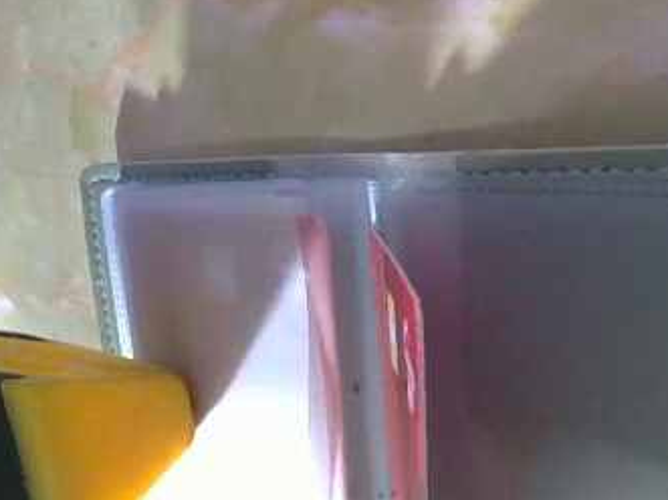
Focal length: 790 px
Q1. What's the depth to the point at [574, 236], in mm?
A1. I'd say 106 mm.

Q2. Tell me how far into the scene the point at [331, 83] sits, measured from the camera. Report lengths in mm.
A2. 140 mm or so.

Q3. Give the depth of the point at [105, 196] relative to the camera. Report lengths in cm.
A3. About 18.3 cm.

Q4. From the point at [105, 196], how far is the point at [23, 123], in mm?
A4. About 44 mm, straight-line.

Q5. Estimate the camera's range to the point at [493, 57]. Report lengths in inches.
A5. Approximately 4.6 in.

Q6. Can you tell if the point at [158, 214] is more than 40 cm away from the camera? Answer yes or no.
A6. No.

